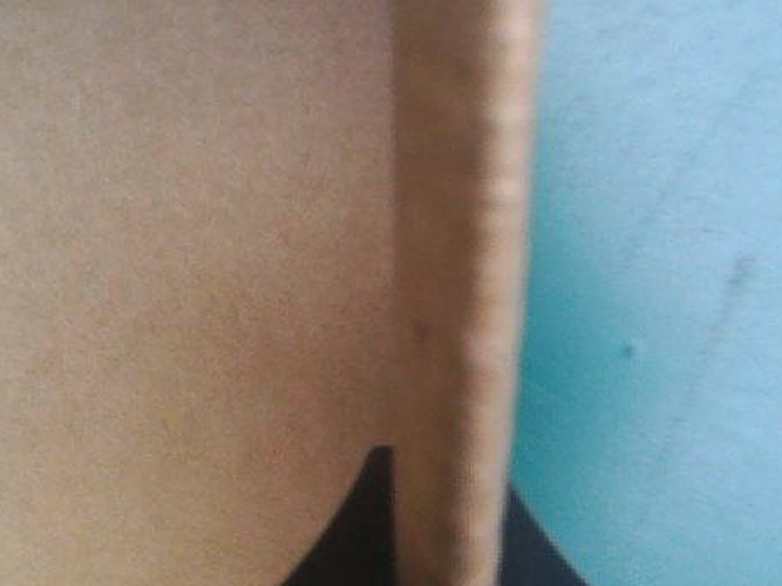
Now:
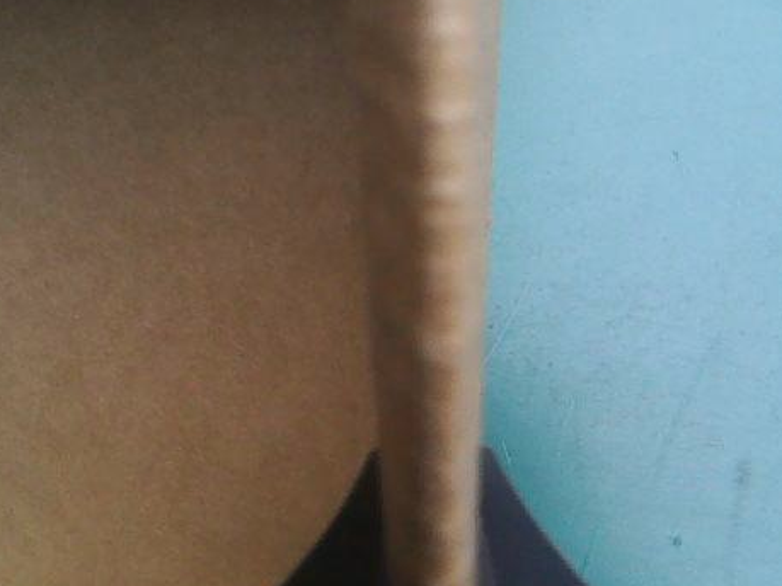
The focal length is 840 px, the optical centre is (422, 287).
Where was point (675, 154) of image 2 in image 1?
out of view
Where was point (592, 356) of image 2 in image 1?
[564, 85]
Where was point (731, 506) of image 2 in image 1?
[716, 316]
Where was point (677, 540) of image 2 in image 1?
[629, 353]
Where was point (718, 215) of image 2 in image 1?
out of view
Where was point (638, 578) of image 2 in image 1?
[571, 391]
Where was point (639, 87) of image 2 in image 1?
out of view
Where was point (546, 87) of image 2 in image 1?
out of view
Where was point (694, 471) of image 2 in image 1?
[676, 264]
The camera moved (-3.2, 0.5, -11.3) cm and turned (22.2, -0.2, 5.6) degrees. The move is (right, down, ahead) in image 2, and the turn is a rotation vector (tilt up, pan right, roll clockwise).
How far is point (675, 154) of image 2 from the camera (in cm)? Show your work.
Match in image 1: out of view, so can't triangulate
Depth ≈ 39.0 cm
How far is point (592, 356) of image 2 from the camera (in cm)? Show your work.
Match in image 1: (564, 85)
Lens distortion: small
With the camera's turn undone = (564, 85) rotated by (-22.2, 0.2, -5.6) degrees = (560, 402)
Disparity in y = 402 - 356 = 46 px
Pixels from centre = 402 - 287 = 115 px
Depth = (focal length * move down - pixels from centre * move ahead) / disparity = (840 * 0.5 - 115 * (-11.3)) / 46 = (420 - (-1299.5)) / 46 = 1719.5 / 46 = 37.4 cm
